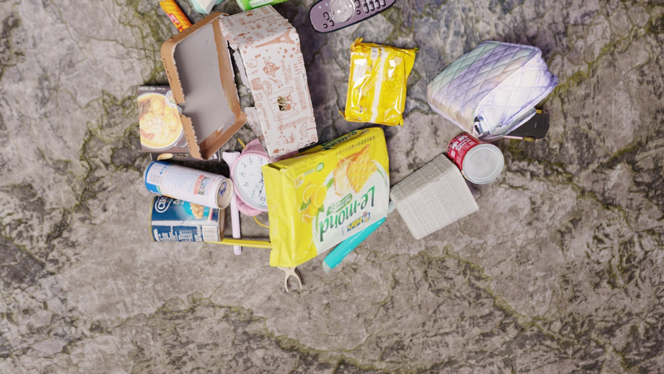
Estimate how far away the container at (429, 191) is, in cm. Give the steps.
Opposite edges: (401, 217), (464, 178)
Real span ≈ 12.3 cm
Span in the image = √((464 − 401)² + (217 − 178)²) = 74 px
Focal length ≈ 480 px
Depth = focal length × real span ÷ span in the image = 480 × 12.3 ÷ 74 = 79.8 cm
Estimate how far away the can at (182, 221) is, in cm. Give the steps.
Opposite edges: (149, 219), (224, 219)
Real span ≈ 12.4 cm
Span in the image = 224 − 149 = 75 px
Depth = focal length × real span ÷ span in the image = 480 × 12.4 ÷ 75 = 79.4 cm
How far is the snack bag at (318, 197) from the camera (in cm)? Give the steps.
Opposite edges: (381, 128), (270, 265)
Real span ≈ 26.9 cm
Span in the image = √((381 − 270)² + (265 − 128)²) = 176 px
Depth = focal length × real span ÷ span in the image = 480 × 26.9 ÷ 176 = 73.4 cm
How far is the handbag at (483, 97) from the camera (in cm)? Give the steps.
Opposite edges: (427, 86), (556, 85)
Real span ≈ 18.6 cm
Span in the image = √((556 − 427)² + (86 − 85)²) = 129 px
Depth = focal length × real span ÷ span in the image = 480 × 18.6 ÷ 129 = 69.2 cm
